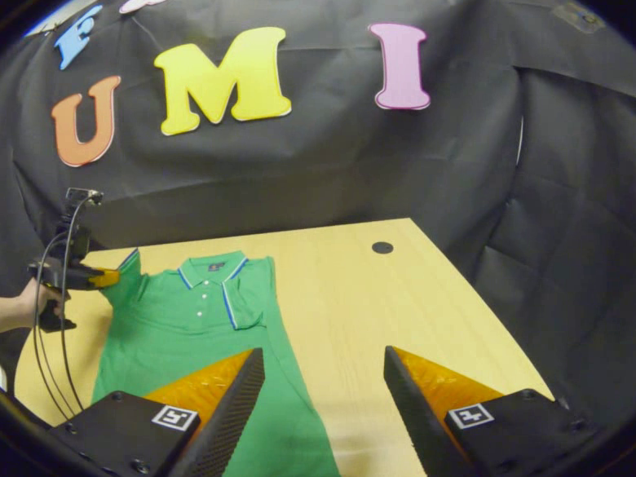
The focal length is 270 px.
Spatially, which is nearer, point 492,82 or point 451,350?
point 451,350

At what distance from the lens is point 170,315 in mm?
457

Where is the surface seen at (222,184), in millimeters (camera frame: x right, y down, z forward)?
(-263, -168, 670)

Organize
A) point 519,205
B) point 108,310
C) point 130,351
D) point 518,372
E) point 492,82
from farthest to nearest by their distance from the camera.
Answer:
point 519,205 > point 492,82 > point 108,310 > point 130,351 > point 518,372

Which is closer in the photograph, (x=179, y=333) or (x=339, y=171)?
(x=179, y=333)

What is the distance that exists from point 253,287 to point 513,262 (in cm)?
83.6

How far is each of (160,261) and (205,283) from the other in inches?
8.78

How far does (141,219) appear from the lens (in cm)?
68.5

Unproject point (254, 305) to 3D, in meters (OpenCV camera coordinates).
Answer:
(-0.124, 0.148, 0.485)

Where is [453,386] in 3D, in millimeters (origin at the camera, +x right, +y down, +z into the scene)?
(61, 75, 87)

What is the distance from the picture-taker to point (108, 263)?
64.7 cm

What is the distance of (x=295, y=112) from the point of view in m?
0.585

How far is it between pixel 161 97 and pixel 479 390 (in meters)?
0.830

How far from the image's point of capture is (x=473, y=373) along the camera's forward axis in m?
0.296

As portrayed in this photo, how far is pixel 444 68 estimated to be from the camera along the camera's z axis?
0.506 meters

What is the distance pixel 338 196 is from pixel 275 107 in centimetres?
33.0

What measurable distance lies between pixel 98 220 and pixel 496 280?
1441 millimetres

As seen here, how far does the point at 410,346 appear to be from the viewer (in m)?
0.373

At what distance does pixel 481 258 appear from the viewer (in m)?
0.861

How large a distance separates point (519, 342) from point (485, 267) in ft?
1.218

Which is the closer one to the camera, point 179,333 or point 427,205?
point 179,333

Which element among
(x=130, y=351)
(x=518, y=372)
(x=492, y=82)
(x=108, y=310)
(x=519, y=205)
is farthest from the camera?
(x=519, y=205)

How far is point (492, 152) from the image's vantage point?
64.4cm
